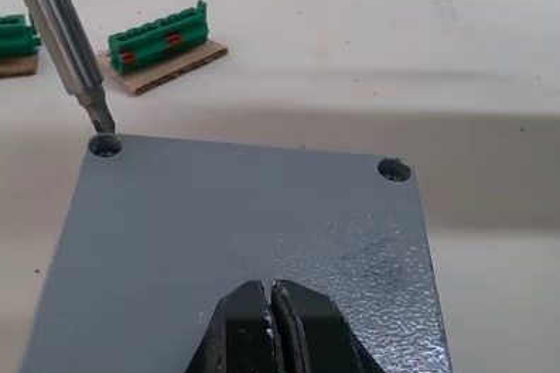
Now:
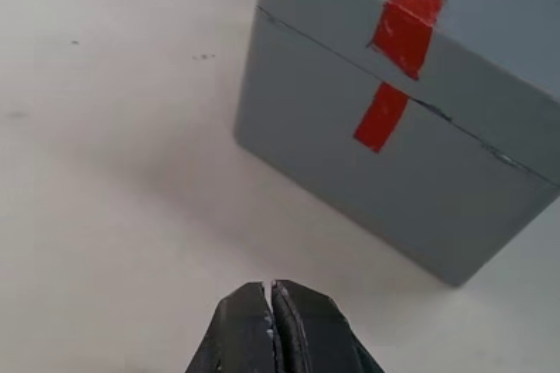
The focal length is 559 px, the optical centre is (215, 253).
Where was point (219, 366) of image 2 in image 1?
on the gripper
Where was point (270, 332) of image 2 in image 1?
on the gripper
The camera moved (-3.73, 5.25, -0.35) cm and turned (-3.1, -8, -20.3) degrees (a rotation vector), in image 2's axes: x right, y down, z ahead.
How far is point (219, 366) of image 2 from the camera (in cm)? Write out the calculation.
In image 1: it moves with the camera, so can't triangulate
Depth by eye: about 7.1 cm
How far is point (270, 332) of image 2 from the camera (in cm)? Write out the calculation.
In image 1: it moves with the camera, so can't triangulate
Depth by eye: about 7.4 cm
